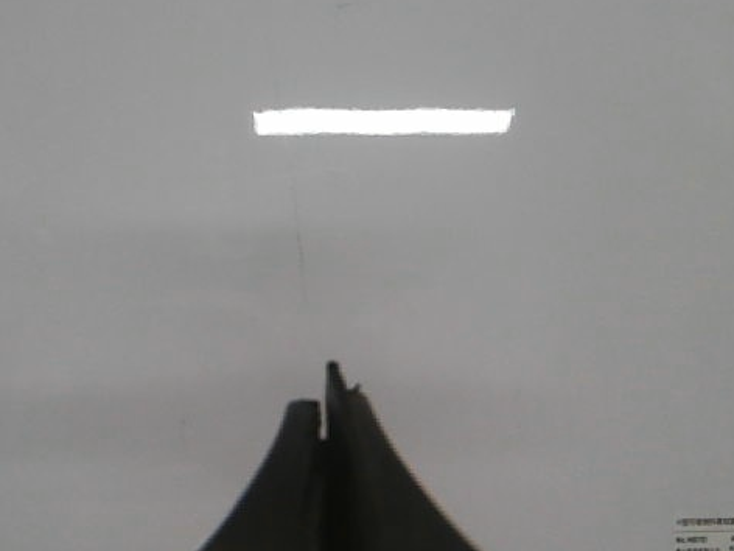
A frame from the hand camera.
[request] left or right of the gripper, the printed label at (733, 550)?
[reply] right
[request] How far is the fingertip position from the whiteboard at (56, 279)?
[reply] 23.4 cm
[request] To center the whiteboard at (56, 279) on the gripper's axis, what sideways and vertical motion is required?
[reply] 11.3 cm to the left, 5.5 cm down
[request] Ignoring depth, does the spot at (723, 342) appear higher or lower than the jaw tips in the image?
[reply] higher
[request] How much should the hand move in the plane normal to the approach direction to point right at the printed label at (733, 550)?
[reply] 17.6 cm to the right, 16.9 cm down
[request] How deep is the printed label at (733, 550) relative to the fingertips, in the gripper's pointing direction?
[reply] 17.0 cm
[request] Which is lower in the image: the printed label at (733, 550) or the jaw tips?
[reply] the printed label at (733, 550)
